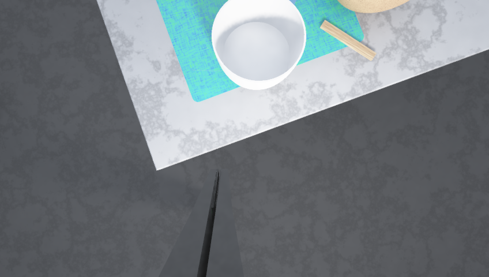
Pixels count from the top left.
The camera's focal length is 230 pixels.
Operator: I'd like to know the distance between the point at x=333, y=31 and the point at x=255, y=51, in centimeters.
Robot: 14.1 centimeters
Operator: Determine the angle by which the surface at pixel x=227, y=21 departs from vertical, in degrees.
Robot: 5 degrees
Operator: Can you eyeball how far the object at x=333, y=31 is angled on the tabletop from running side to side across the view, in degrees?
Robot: 34 degrees
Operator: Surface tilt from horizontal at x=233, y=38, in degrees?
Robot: 0 degrees
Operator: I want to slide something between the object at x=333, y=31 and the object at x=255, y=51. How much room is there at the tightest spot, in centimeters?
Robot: 6.0 centimeters
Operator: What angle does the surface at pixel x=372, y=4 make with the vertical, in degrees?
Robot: 8 degrees
